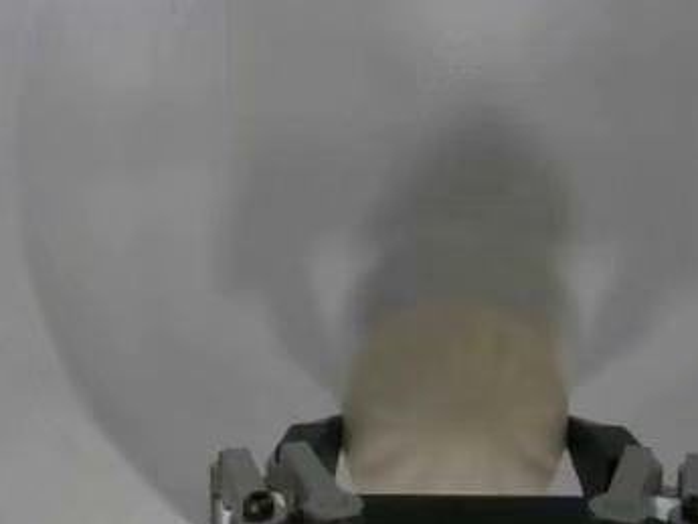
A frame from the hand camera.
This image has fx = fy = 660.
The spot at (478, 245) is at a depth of 24.4 cm.
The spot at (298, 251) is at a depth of 24.8 cm.
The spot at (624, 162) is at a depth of 23.7 cm.
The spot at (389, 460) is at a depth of 22.5 cm.
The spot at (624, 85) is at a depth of 23.4 cm.
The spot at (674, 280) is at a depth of 23.8 cm.
